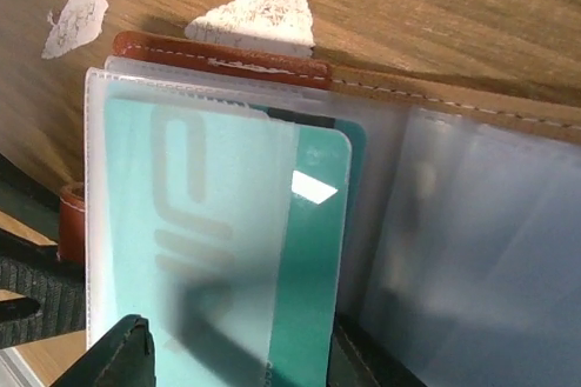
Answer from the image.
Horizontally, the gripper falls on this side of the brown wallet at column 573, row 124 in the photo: left
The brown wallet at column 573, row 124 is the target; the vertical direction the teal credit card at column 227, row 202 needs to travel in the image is up.
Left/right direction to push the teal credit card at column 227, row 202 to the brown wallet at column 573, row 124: right.
